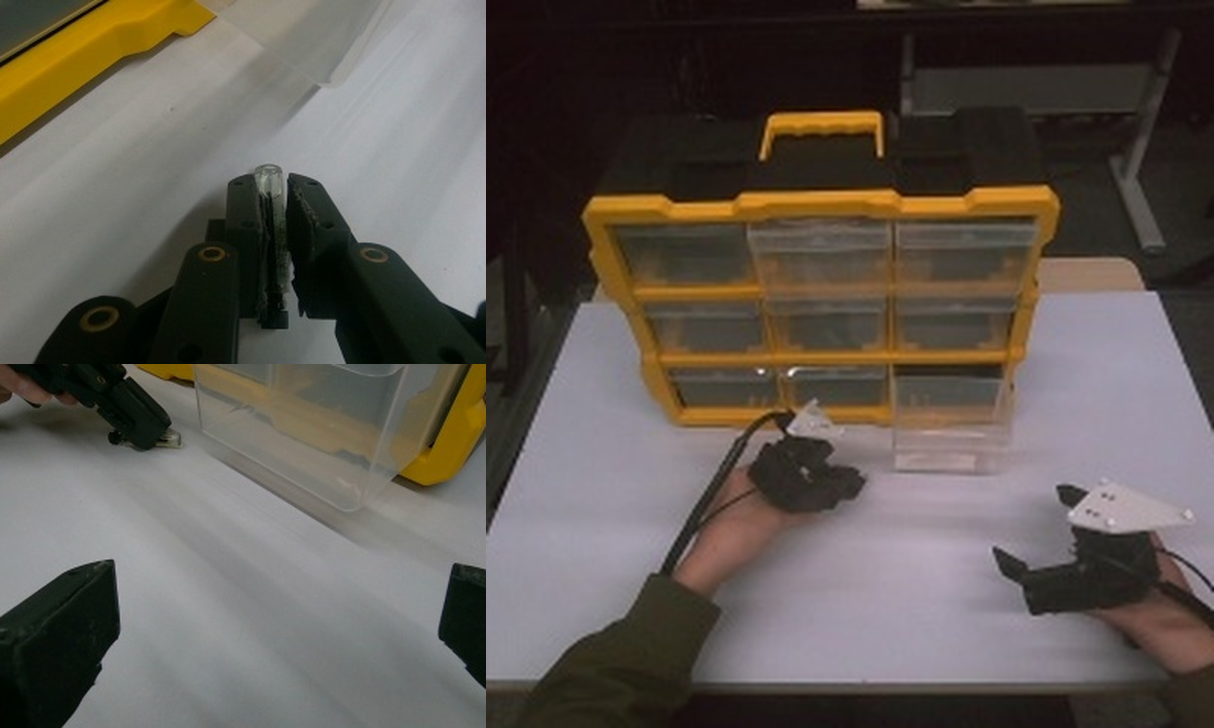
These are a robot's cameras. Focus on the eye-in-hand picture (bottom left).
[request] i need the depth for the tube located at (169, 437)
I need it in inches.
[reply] 9.4 in.
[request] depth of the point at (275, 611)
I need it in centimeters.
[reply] The depth is 15.0 cm.
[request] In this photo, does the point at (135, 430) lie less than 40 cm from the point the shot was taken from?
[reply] Yes
